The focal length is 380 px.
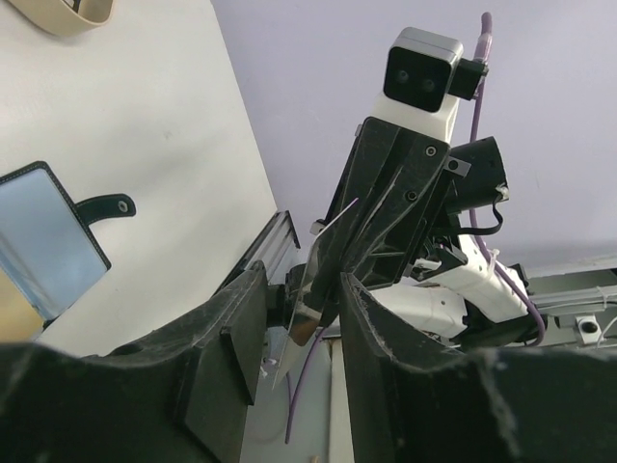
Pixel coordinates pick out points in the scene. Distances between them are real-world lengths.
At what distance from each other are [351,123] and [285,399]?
20.34 inches

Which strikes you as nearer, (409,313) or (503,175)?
(503,175)

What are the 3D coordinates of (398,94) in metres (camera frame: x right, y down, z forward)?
(0.058, -0.095, 0.253)

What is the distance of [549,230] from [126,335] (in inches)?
30.35

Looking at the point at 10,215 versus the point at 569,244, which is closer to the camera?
the point at 10,215

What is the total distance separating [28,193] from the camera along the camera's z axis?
26.8 cm

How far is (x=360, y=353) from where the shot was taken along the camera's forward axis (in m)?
0.083

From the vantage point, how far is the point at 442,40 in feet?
0.768

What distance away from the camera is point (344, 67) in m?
0.676

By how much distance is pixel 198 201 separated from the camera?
49.7 centimetres

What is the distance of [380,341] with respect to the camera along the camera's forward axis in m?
0.078

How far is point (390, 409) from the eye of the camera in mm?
55

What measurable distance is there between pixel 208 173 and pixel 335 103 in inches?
11.91

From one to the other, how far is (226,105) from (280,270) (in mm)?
313

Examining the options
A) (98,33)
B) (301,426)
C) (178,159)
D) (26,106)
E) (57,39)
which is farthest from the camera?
(301,426)

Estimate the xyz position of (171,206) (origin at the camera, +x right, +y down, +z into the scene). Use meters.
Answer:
(-0.165, -0.033, 0.439)

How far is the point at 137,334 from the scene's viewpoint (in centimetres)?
35.4
